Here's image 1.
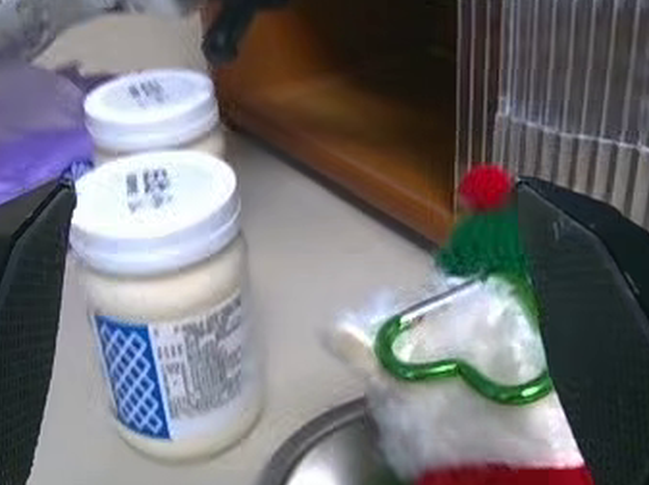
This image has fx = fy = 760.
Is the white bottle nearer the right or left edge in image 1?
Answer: Left
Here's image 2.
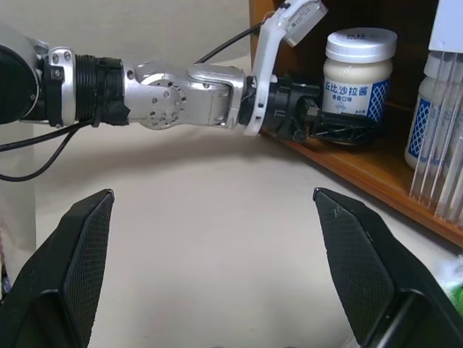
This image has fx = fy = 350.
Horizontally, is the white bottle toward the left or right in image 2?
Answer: Right
